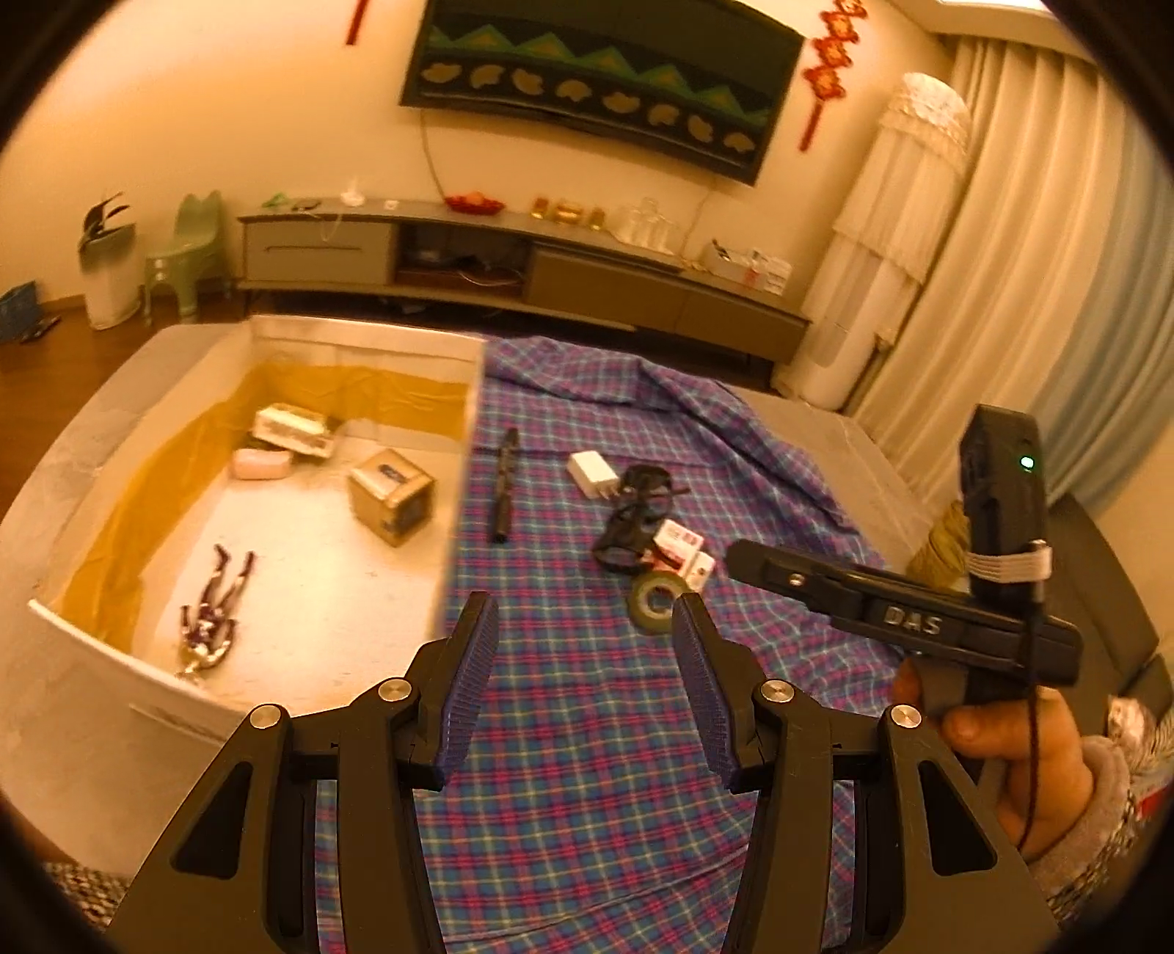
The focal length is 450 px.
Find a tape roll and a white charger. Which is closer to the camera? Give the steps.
Tape roll: at (658, 584), depth ≈ 34.0 cm
White charger: at (588, 468), depth ≈ 42.0 cm
Comparison: 34.0 < 42.0
Closer: tape roll
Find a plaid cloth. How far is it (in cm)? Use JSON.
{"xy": [585, 826], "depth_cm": 20.8}
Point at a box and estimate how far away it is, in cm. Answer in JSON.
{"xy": [393, 494], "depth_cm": 29.7}
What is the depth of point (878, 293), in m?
1.464
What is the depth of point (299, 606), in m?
0.259
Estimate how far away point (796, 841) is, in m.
0.041
